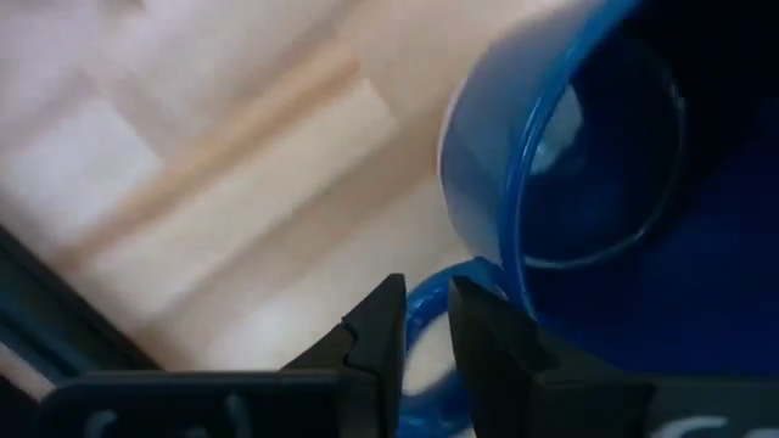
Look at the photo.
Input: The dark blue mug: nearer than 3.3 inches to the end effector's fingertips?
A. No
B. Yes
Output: A
